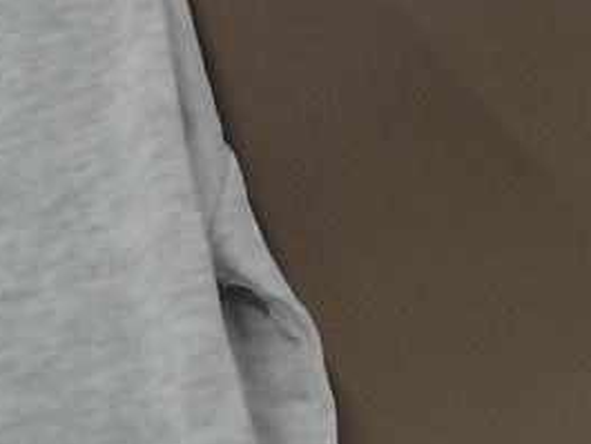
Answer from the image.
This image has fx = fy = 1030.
1. From the camera, how far is the point at (467,300)?
It's 0.228m away.
2. From the camera's point of view, is the point at (353,25) more than 0.1m away? True or false?
true
3. Work out how far the point at (413,197) is from the camera's viewpoint.
Around 0.228m.
4. What's the z-distance of the point at (538,264) from the camera?
Estimated at 0.228m.
5. distance the point at (538,264) and the point at (413,197)
approx 0.031m
6. Does the point at (56,59) lie beyond 0.1m of the camera? True or false?
true
7. At what distance from the camera does the point at (268,413) appear?
Estimated at 0.225m.
8. what is distance of the point at (128,103) to the camera
0.225m from the camera.
